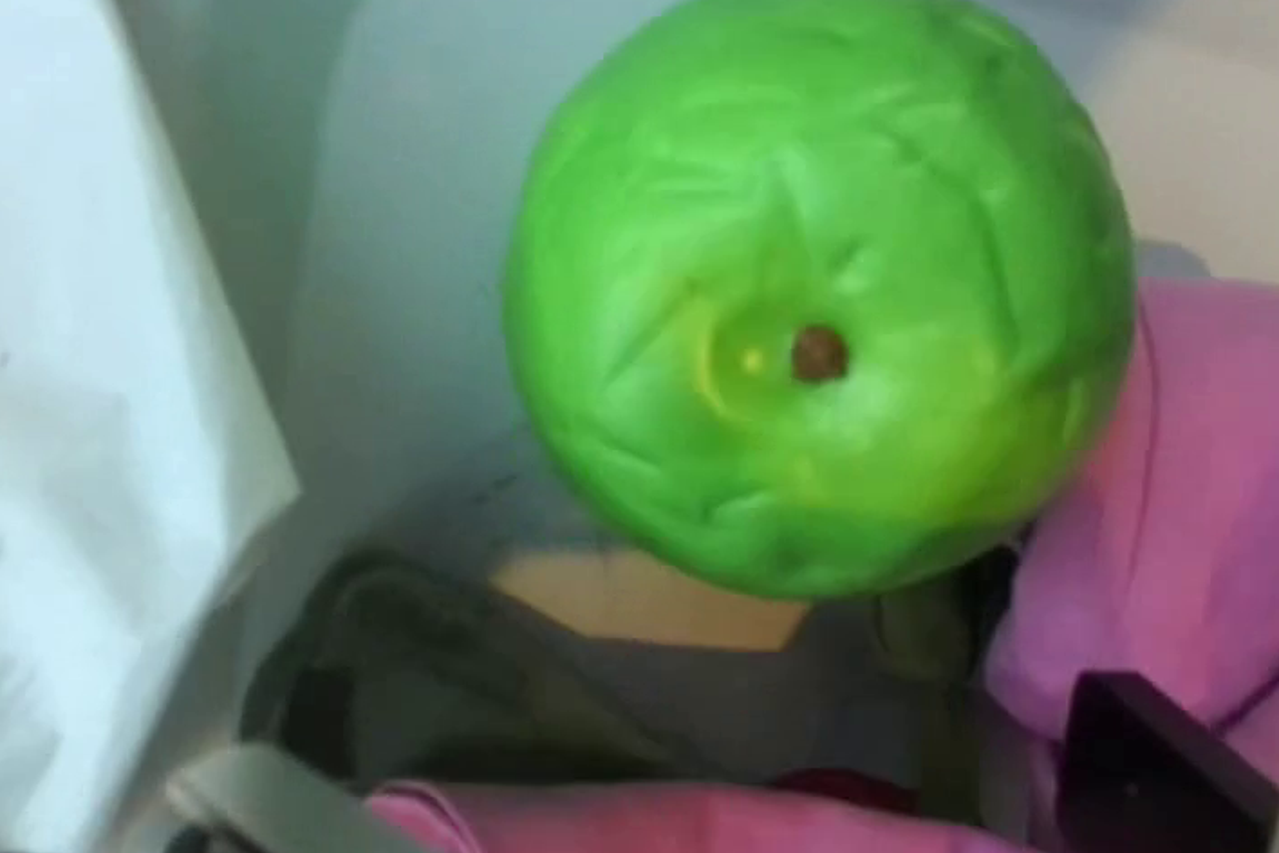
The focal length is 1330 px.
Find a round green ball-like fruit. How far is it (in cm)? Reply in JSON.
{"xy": [824, 253], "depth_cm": 15.2}
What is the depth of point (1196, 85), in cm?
22.5
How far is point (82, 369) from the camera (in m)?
0.177
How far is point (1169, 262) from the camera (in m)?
0.241
